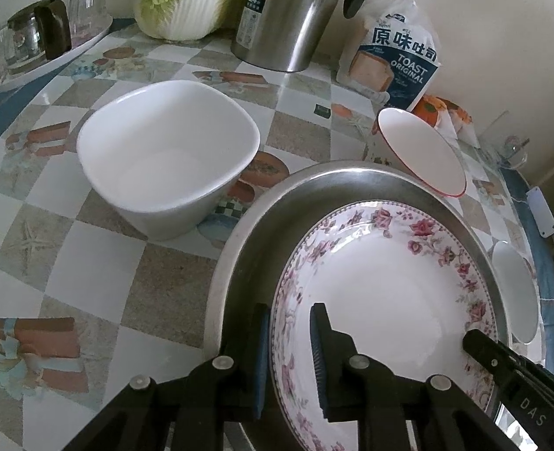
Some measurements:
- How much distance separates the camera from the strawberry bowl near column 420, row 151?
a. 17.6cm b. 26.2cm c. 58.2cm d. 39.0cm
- b
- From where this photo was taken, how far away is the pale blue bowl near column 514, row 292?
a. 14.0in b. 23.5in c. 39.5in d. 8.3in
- d
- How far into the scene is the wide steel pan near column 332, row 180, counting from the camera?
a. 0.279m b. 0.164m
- b
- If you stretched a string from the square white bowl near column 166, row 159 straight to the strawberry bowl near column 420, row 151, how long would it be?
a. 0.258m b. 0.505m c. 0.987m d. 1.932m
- a
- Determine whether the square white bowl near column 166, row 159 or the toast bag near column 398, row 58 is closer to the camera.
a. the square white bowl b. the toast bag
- a
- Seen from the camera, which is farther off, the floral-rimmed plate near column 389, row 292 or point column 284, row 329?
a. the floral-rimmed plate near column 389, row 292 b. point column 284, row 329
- a
